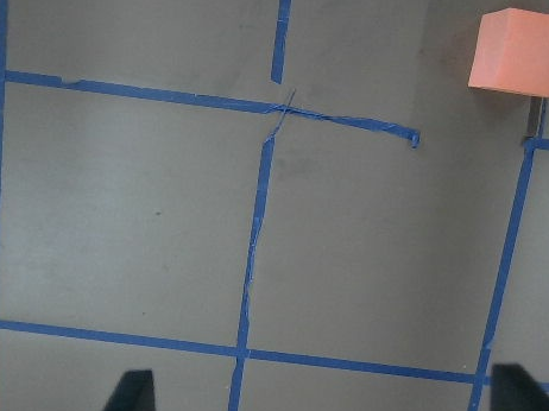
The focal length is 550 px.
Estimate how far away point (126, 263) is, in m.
0.520
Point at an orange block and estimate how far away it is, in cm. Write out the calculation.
Pixel: (525, 48)
Endpoints: (519, 93), (532, 12)
Apparent size = sqrt((532 - 519)^2 + (93 - 12)^2) = 82 px
Physical size: about 6.2 cm
Distance from the camera = focal length * physical size / apparent size = 550 * 6.2 / 82 = 41.6 cm
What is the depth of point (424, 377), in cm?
54.4
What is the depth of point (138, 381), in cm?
13.9
